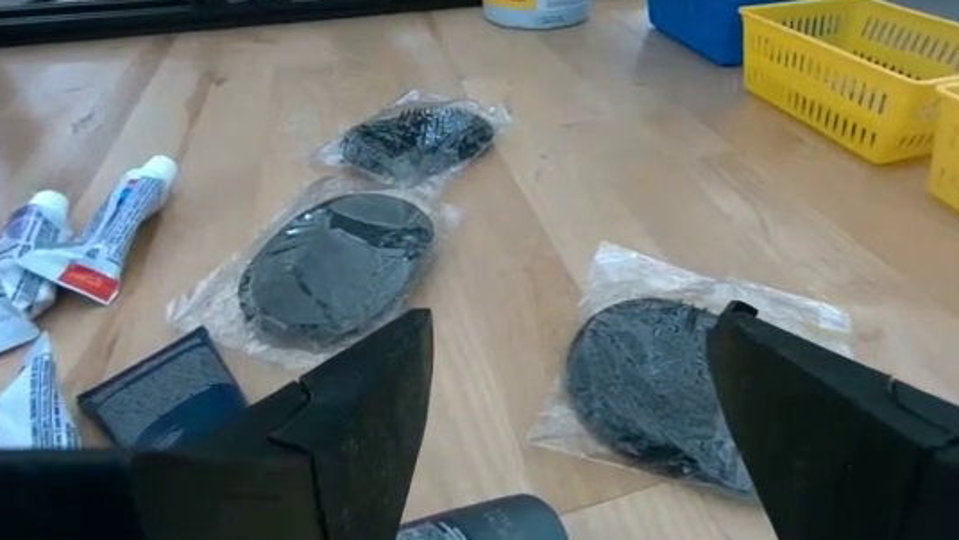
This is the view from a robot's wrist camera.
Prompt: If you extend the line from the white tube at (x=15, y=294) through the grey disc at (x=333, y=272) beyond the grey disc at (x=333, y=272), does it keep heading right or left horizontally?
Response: right

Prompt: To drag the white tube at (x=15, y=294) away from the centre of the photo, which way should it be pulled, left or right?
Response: left

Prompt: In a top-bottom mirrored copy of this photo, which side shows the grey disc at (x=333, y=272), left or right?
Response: left

